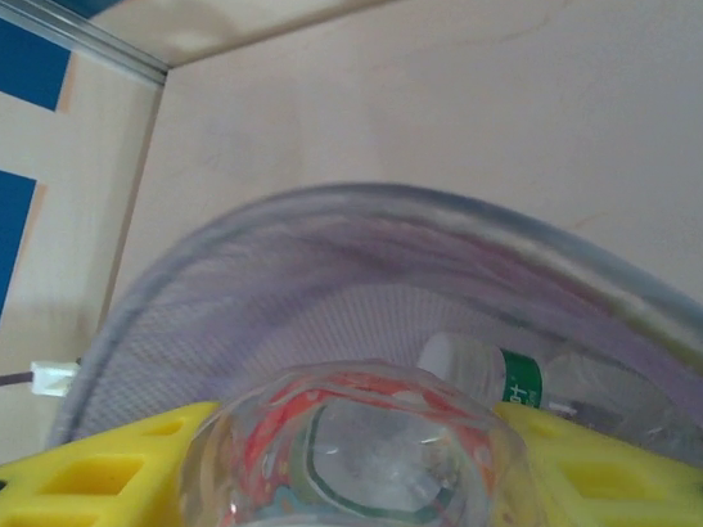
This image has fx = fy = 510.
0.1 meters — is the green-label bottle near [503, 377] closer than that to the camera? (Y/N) N
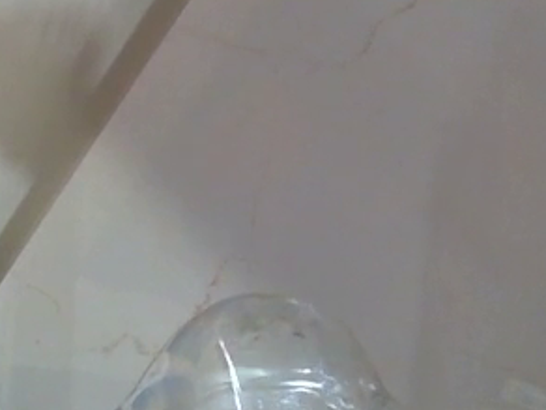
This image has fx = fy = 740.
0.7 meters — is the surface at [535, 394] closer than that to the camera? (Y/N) Y
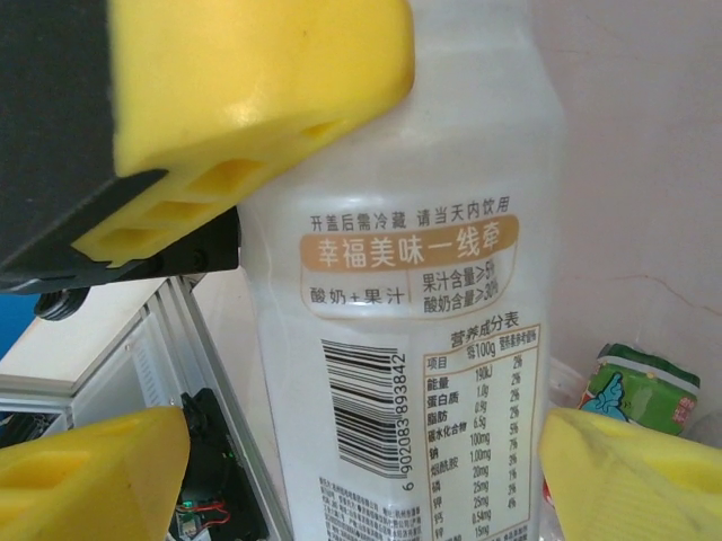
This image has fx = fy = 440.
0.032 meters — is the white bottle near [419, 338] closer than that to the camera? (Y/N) N
